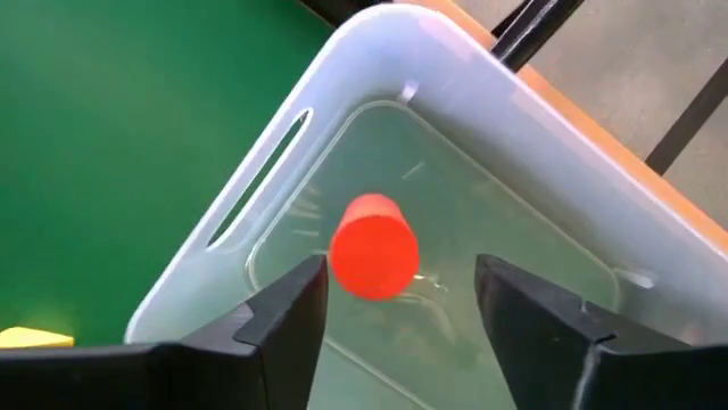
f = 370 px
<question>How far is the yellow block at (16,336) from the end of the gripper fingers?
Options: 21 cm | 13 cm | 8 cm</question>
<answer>21 cm</answer>
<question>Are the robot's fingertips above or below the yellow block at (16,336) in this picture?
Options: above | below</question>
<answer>above</answer>
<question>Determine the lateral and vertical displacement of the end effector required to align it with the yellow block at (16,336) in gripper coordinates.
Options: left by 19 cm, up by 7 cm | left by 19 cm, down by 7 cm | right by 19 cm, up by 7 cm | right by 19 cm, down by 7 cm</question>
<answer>left by 19 cm, down by 7 cm</answer>
